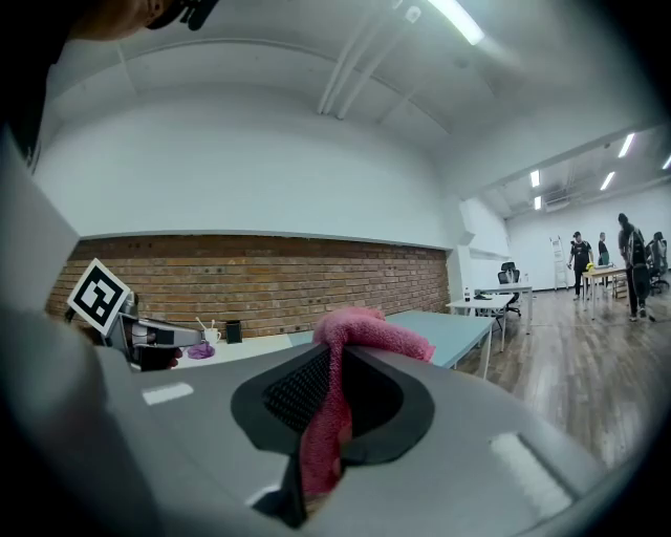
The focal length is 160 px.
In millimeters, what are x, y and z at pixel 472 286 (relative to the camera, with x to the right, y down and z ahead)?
(1800, 251, 1757)

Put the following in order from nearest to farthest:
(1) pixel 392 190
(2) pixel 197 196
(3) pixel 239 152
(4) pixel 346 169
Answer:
(2) pixel 197 196 < (3) pixel 239 152 < (4) pixel 346 169 < (1) pixel 392 190

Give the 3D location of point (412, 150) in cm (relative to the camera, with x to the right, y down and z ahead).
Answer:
(101.3, -161.3, 176.2)

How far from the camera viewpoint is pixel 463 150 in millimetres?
1516

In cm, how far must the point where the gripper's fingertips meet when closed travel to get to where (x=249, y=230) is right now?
98.4

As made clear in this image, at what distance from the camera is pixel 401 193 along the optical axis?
1479 mm

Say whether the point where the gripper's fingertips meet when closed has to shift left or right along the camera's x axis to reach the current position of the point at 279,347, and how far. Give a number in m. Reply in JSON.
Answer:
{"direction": "left", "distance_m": 0.305}

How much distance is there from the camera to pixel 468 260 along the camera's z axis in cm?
179.4

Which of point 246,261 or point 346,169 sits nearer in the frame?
point 246,261

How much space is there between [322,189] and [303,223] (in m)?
0.328

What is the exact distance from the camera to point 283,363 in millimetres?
70

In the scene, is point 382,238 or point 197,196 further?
point 382,238

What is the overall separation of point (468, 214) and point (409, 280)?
4.457 feet

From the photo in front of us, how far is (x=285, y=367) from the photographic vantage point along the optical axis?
2.62 inches

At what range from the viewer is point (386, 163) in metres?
1.466

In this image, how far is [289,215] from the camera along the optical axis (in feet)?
3.252

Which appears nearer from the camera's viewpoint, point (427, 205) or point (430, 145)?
point (427, 205)

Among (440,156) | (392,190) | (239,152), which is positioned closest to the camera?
(239,152)

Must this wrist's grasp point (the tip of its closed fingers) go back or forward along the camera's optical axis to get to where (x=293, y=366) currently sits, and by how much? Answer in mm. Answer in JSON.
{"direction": "back", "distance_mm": 38}

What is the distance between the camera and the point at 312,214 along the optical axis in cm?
105.8

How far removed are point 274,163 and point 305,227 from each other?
1.796ft

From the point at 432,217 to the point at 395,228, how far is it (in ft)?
2.304

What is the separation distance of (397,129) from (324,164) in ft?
4.839

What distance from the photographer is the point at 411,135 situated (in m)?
1.748

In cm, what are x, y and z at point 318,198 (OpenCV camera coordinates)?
(-14.7, -50.4, 108.9)

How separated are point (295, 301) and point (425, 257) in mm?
1491

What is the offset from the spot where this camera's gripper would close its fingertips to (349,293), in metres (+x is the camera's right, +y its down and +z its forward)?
(0.095, 0.145, 1.136)
